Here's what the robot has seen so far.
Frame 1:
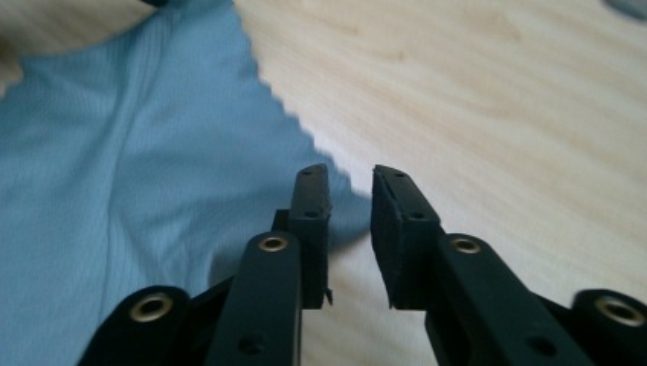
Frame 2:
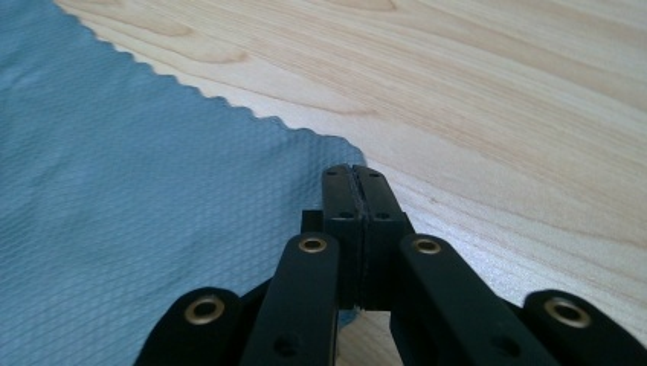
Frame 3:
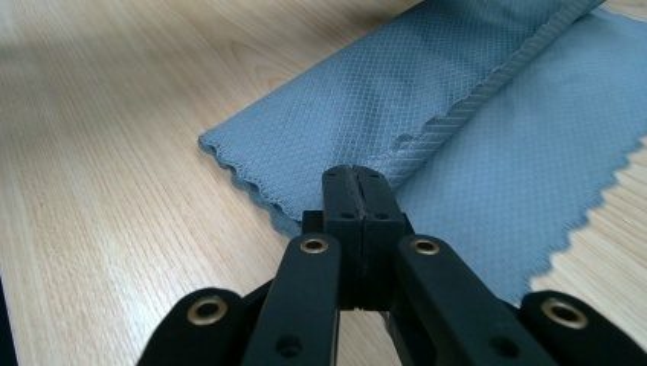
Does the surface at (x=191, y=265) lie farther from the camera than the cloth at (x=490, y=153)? Nope
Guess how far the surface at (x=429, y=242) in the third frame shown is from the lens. 2.9 inches
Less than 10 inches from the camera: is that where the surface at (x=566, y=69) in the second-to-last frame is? Yep
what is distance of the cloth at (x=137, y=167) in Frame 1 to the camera 6.1 inches
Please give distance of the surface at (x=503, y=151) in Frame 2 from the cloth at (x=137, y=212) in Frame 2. 5.4 inches
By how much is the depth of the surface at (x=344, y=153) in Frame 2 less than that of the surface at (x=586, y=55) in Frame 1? 3.3 inches
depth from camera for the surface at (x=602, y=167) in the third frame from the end 6.3 inches
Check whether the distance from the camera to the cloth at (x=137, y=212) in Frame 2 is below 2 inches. Nope
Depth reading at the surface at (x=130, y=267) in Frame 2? 3.7 inches
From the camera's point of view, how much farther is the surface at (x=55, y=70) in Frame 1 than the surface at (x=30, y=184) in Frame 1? 1.2 inches
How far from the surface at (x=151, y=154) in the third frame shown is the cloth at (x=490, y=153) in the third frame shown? 6.0 inches
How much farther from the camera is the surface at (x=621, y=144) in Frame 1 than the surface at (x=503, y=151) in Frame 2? 1.6 inches
